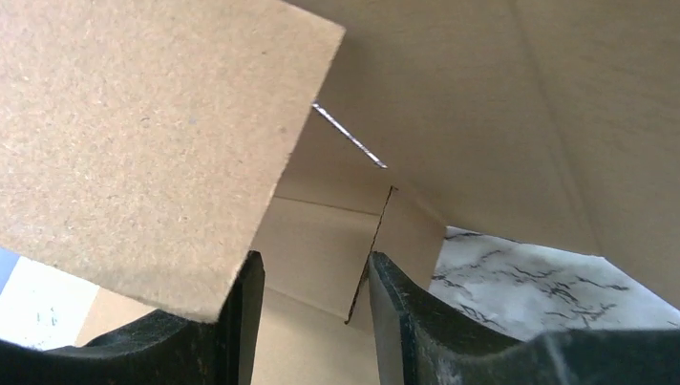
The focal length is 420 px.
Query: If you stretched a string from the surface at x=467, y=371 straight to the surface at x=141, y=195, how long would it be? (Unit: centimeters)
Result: 6.4cm
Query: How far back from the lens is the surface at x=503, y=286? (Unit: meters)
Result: 0.177m
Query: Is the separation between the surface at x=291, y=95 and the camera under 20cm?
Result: yes
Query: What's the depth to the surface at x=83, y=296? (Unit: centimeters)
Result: 39.7cm
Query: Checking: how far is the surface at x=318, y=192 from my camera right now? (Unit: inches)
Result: 8.9in
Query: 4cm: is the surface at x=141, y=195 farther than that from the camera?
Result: yes
